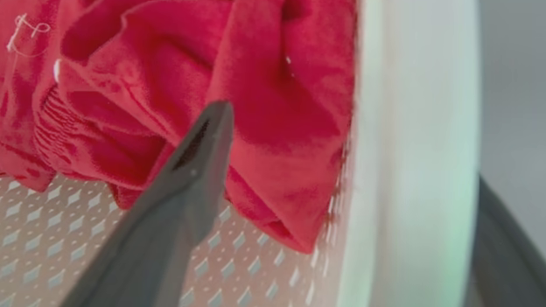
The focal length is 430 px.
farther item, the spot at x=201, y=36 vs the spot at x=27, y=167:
the spot at x=27, y=167
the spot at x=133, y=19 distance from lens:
13.2 cm
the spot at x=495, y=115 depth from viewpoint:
20.6 cm
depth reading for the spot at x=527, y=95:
19.7 cm
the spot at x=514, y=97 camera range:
19.9 cm
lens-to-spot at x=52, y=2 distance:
16.7 cm
